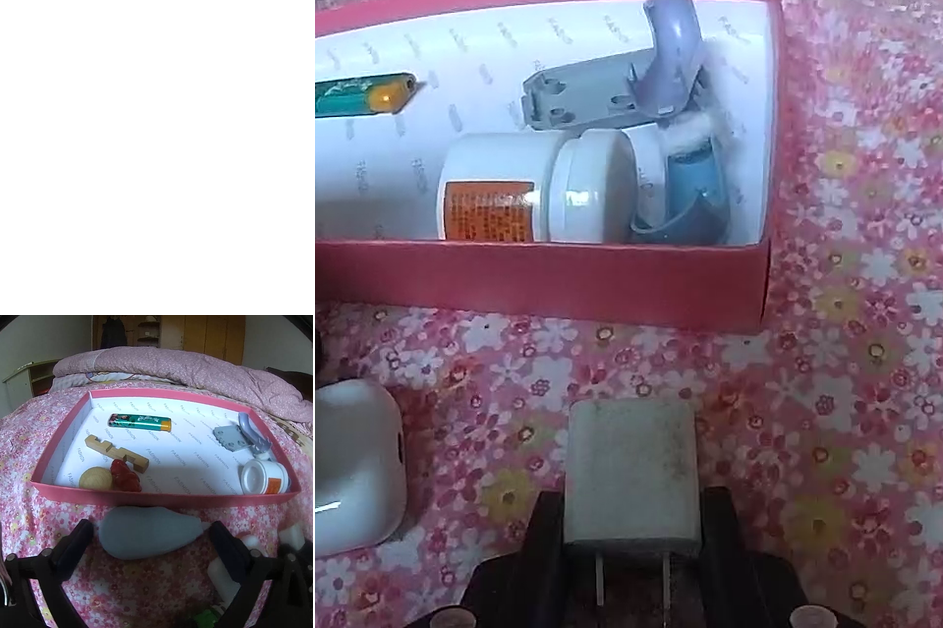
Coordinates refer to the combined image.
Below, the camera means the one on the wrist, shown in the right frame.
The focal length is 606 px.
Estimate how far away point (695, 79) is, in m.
0.204
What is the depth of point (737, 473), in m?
0.130
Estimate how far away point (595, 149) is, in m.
0.134
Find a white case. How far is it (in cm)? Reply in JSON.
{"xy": [328, 474], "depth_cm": 12.0}
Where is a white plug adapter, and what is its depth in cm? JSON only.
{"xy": [633, 474], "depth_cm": 10.9}
